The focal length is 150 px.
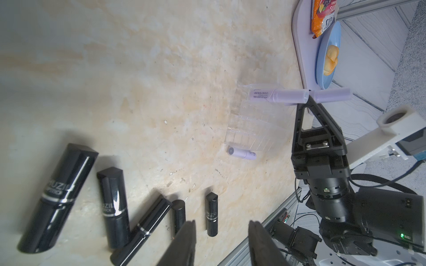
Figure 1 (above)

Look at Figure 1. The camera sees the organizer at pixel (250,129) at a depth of 31 centimeters.
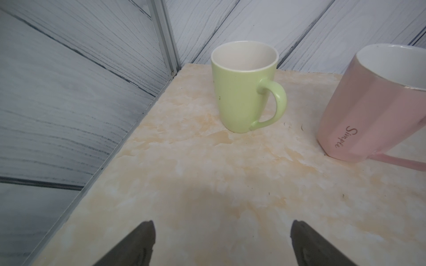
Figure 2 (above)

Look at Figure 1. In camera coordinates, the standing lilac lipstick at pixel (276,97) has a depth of 20 centimeters.
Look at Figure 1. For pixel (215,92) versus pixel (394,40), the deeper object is pixel (394,40).
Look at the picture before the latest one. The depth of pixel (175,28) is 16 centimeters.
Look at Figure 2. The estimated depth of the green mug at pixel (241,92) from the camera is 17 centimeters.
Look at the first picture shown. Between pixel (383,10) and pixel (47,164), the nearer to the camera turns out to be pixel (47,164).
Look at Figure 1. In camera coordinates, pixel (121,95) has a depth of 14 centimeters.
